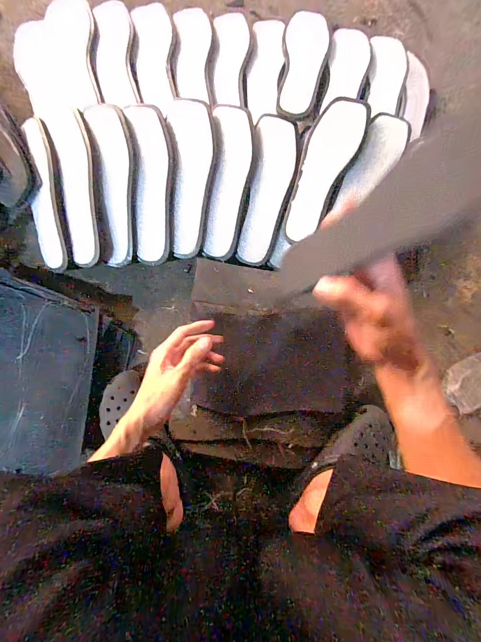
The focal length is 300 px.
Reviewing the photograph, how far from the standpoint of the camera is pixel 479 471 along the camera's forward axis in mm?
337

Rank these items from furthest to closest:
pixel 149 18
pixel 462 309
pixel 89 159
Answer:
pixel 462 309, pixel 149 18, pixel 89 159

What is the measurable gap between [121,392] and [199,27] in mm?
687

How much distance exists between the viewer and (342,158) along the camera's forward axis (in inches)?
19.98

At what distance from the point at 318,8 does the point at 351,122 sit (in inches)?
14.43

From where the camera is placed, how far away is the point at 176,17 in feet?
1.859

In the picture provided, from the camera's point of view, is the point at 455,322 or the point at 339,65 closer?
the point at 339,65

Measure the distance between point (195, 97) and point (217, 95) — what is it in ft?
0.130

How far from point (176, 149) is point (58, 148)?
0.193 metres

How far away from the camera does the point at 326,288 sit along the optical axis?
1.026 ft

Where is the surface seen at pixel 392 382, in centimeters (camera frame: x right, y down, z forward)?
(17.0, 6.9, 34.0)

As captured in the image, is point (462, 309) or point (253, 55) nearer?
point (253, 55)

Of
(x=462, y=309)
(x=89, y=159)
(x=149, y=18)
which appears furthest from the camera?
(x=462, y=309)

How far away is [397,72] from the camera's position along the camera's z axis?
22.02 inches

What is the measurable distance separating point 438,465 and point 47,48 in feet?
2.896

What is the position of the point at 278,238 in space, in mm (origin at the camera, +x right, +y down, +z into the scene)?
(69, -149, 550)

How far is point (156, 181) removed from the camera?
1.680 ft

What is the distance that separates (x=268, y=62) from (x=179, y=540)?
82.1 cm

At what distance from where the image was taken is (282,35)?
0.566 meters

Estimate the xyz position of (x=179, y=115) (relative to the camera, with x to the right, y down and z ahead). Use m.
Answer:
(-0.105, -0.352, 0.521)

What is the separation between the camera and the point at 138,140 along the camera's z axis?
0.503m

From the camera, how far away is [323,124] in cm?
51.5

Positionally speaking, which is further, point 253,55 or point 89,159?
point 253,55
